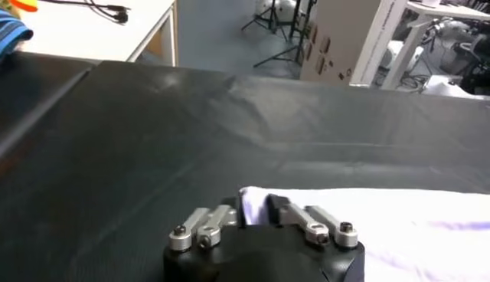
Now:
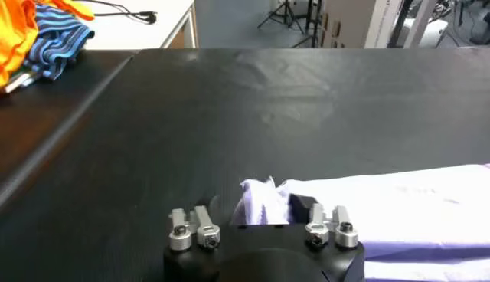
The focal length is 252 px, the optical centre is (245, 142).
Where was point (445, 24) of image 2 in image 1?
[422, 50]
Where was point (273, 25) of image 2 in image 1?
[257, 29]
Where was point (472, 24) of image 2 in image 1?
[442, 52]
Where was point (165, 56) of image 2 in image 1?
[135, 73]
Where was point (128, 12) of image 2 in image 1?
[92, 3]
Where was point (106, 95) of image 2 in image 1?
[35, 135]
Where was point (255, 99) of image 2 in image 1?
[255, 159]
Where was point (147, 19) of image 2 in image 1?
[116, 16]
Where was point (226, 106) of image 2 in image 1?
[215, 171]
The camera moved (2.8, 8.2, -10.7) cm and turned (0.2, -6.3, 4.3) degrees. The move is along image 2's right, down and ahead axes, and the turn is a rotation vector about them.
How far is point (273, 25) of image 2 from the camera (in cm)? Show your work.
Same point in image 1: (257, 29)
Lens distortion: small
Without the rotation = (257, 29) rotated by (-0.2, 6.3, -4.3) degrees = (276, 27)
Shift in x = 276 − 273 = 3 px, too small to triangulate
Depth ≈ 317.1 cm
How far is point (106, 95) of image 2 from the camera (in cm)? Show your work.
Same point in image 1: (35, 135)
Lens distortion: small
Without the rotation = (35, 135) rotated by (-0.2, 6.3, -4.3) degrees = (78, 150)
Shift in y = 150 − 95 = 55 px
Pixels from centre = 150 − 142 = 8 px
Depth = (focal length × move down − pixels from centre × move ahead) / shift = (252 × 8.2 − 8 × (-10.7)) / 55 = (2066.4 − (-85.6)) / 55 = 2152 / 55 = 39.1 cm
